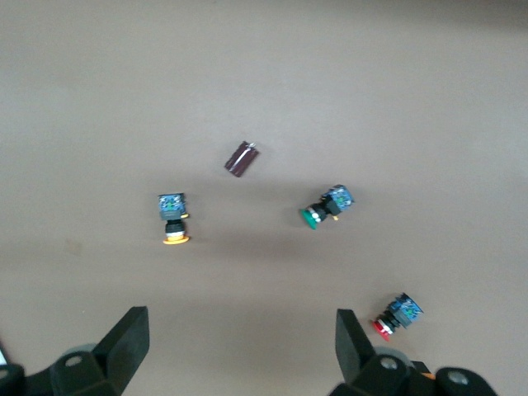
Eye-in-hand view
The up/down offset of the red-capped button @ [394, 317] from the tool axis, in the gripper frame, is 17.4 cm down.
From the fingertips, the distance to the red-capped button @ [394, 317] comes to 43.9 cm.
